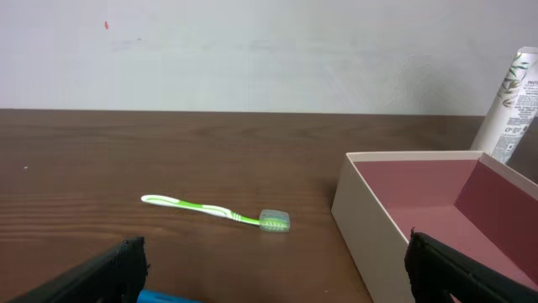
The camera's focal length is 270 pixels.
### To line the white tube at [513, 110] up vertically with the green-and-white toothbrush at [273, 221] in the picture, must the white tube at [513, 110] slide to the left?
yes

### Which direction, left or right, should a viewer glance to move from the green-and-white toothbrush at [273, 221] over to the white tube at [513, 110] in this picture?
right

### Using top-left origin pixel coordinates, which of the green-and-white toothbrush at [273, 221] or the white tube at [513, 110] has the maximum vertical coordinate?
the green-and-white toothbrush

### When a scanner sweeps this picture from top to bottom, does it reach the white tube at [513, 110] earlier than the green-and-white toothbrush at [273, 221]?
yes

